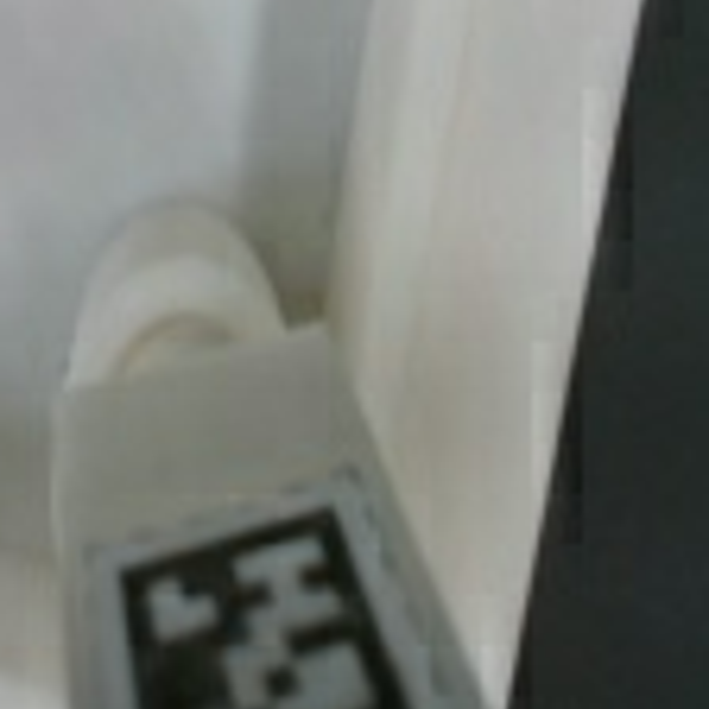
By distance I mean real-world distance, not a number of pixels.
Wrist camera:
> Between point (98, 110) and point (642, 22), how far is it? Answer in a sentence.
Point (98, 110) lies at a distance from point (642, 22) of about 8.3 centimeters.
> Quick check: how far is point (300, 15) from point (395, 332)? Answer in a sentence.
distance from point (300, 15) to point (395, 332) is roughly 3.4 centimeters
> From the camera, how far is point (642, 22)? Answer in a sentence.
The distance from the camera to point (642, 22) is 16.0 centimeters.
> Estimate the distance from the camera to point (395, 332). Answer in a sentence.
Along the camera's viewing axis, point (395, 332) is 13.0 centimeters out.
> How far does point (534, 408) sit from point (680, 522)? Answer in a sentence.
The segment joining point (680, 522) and point (534, 408) has a length of 4.9 centimeters.
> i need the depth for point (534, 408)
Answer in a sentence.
The camera sees point (534, 408) at a depth of 13.5 centimeters.
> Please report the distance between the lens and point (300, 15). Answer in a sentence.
Point (300, 15) sits 14.7 centimeters from the camera.
